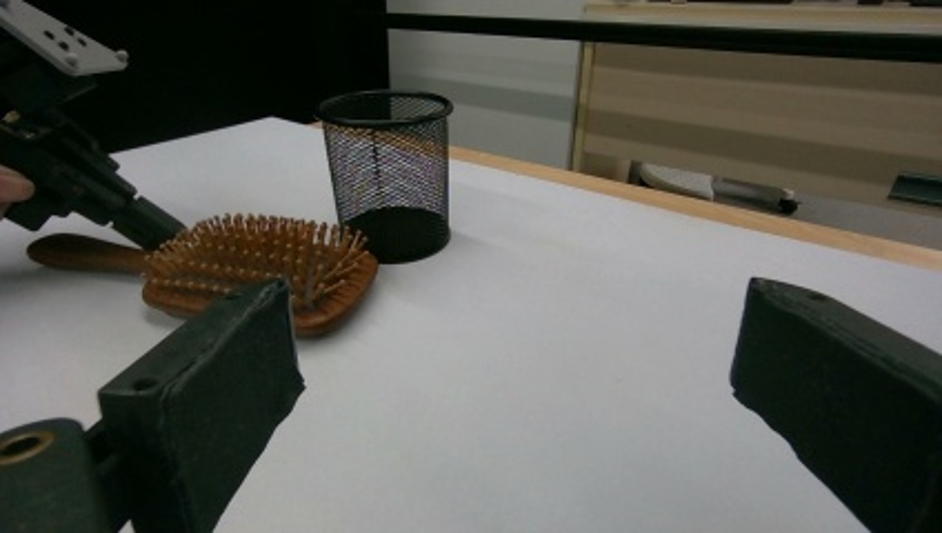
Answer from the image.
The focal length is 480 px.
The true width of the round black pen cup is 0.077 m.
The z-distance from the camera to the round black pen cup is 0.305 m.
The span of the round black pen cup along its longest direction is 0.129 m.
